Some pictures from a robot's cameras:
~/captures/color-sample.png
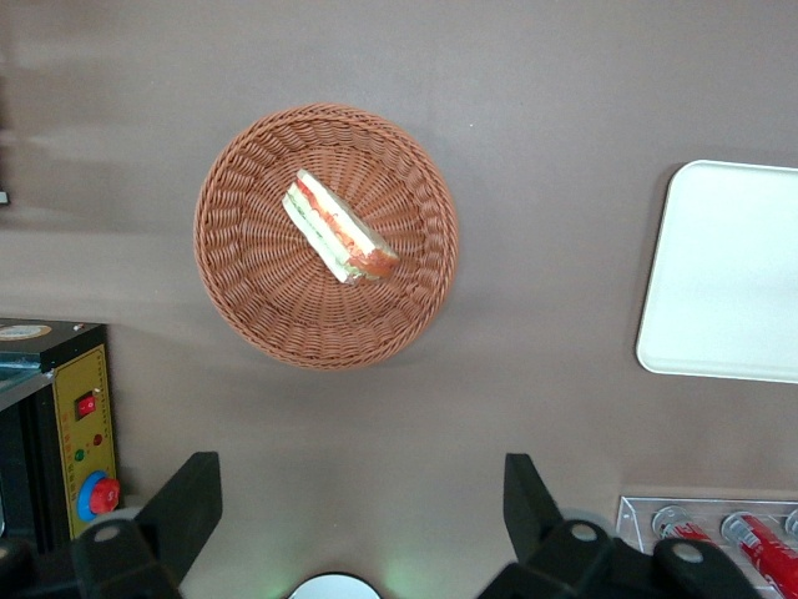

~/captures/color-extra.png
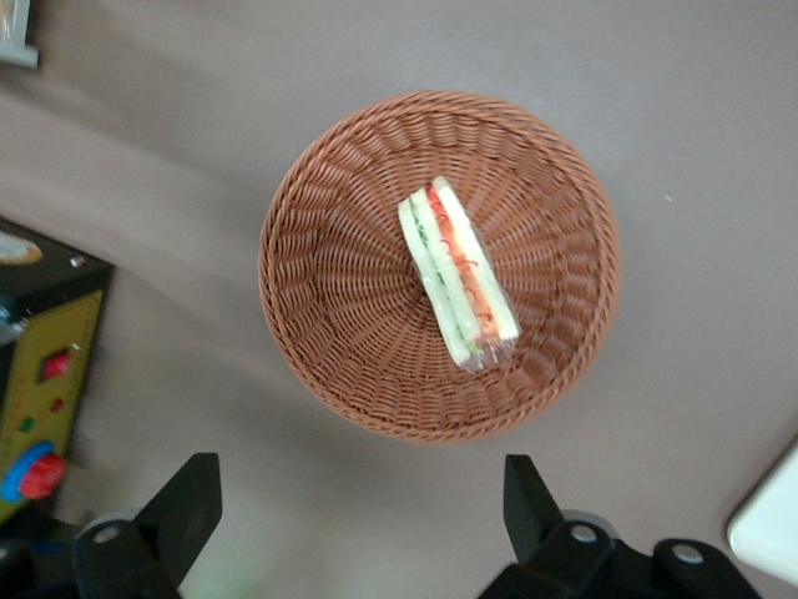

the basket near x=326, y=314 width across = 29.0 cm.
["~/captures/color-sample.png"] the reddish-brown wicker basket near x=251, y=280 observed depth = 58.7 cm.
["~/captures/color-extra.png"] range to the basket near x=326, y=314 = 45.6 cm.
